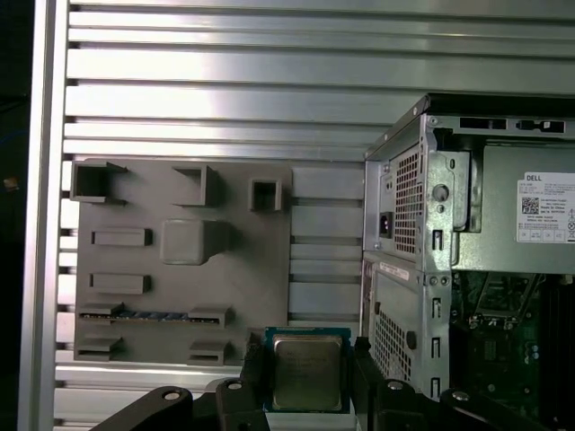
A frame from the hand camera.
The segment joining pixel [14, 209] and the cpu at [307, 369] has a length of 147.3 centimeters.
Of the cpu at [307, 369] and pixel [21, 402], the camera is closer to the cpu at [307, 369].
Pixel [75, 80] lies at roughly 37.9 centimeters from the camera.
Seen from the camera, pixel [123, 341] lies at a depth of 36.4 centimeters.
